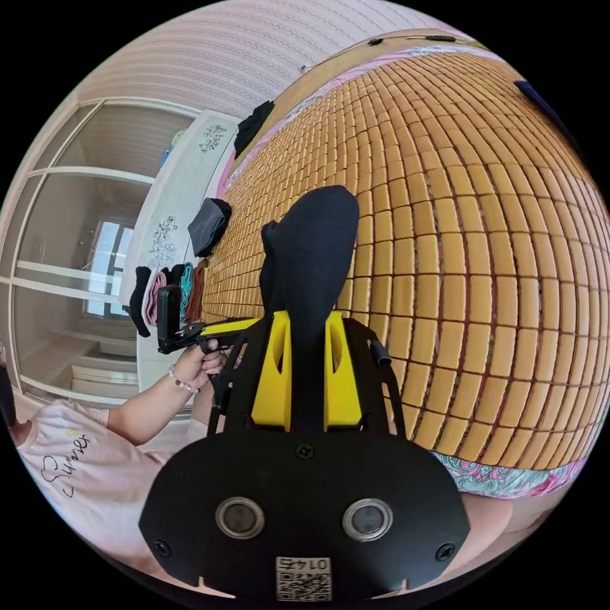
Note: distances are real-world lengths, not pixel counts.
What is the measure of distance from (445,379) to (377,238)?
0.572 ft

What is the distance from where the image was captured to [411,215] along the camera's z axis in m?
0.17

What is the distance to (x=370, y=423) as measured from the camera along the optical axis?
5.6 cm

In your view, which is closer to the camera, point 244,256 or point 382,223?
point 382,223

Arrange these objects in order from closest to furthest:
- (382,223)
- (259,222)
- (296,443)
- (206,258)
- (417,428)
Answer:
1. (296,443)
2. (417,428)
3. (382,223)
4. (259,222)
5. (206,258)

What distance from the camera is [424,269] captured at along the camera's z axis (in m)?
0.16

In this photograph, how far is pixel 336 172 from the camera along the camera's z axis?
0.905ft

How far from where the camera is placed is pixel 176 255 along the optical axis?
1.09 m

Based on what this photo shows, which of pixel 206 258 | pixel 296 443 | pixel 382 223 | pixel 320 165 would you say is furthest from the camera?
pixel 206 258

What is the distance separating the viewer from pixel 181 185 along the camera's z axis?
1008mm

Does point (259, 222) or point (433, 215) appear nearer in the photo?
point (433, 215)

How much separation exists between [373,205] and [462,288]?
0.16 m

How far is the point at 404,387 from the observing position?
0.16m

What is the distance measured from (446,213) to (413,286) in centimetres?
9.2

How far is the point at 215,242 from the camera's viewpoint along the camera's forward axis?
2.632 feet

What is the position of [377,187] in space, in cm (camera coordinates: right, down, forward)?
(10.1, -17.4, 20.3)

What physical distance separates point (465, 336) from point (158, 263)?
1569mm

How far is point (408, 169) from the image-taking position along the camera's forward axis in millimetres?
168

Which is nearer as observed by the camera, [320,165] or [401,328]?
[401,328]

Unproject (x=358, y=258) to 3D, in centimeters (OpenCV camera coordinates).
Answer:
(6.8, -6.8, 21.9)

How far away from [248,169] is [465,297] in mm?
1020

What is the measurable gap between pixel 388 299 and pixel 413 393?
0.340ft

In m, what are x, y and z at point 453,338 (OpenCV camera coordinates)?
(0.137, 0.025, 0.130)
